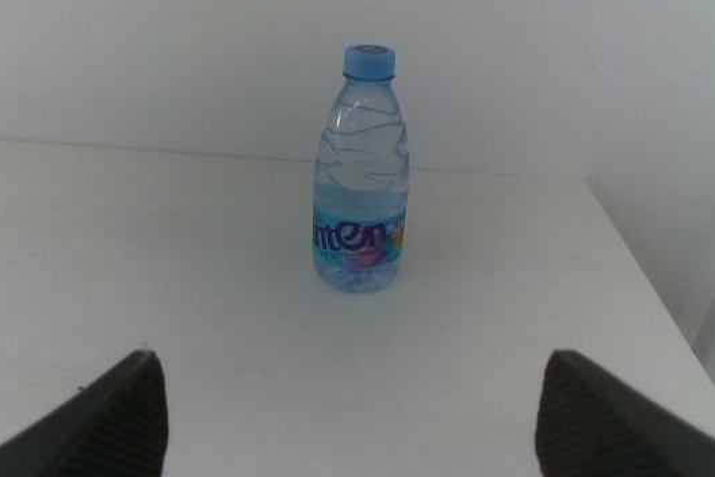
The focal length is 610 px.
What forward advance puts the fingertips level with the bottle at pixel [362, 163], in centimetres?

28 cm

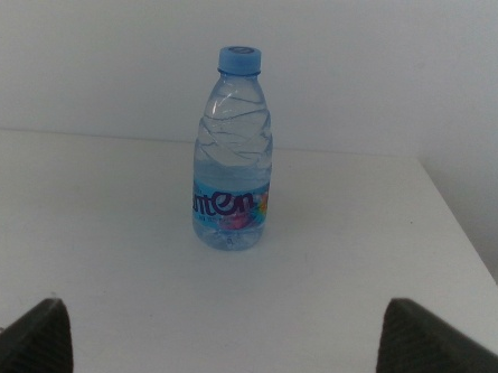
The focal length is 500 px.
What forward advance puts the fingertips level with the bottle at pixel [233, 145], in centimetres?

28 cm

